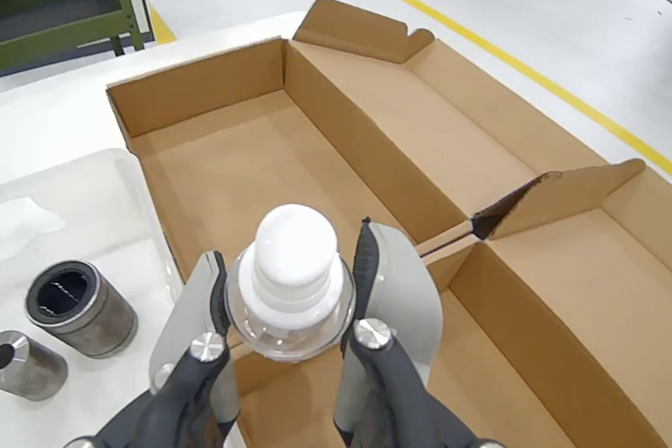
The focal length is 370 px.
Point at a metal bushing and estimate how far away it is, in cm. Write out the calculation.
Pixel: (12, 361)
Edge pixels: (6, 391), (35, 341)
Span in the image = √((35 - 6)² + (391 - 341)²) = 58 px
True span ≈ 3.6 cm
Depth = focal length × true span / span in the image = 370 × 3.6 / 58 = 23.0 cm
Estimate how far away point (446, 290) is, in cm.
31.2
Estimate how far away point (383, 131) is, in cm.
32.9
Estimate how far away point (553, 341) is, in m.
0.24
